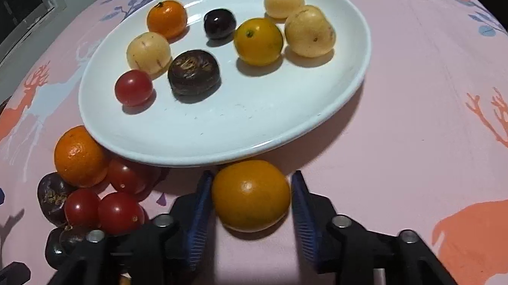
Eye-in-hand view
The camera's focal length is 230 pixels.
> If I tell someone standing where the camera is to look left of the mandarin at (167, 19) to find the yellow-orange fruit at (251, 196), is that correct advice?
no
> Going straight to the mandarin at (167, 19) from the yellow-orange fruit at (251, 196), does the wrist move toward the image's right or left side?
left
> If the camera wanted to lean toward the cherry tomato at (133, 87), which way would it lean, left or right?
left
> Which side of the cherry tomato at (133, 87) do I nudge, right or left, so it ends up closer to the middle of the image?
left
